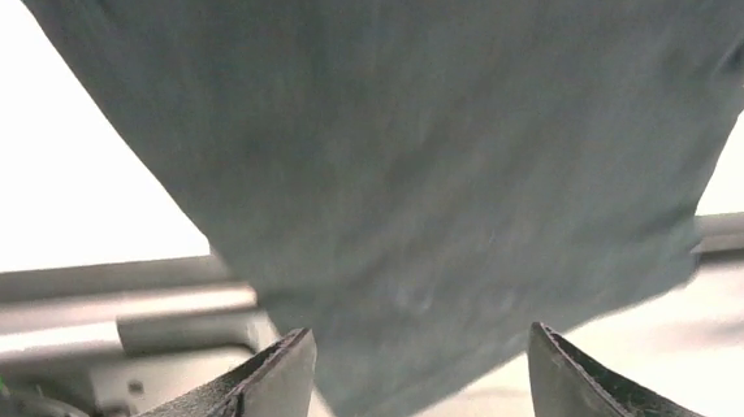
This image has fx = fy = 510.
Prompt: What advance is still needed to bring the fingertips level with the cloth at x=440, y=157, in m? Number only.
Response: 0.078

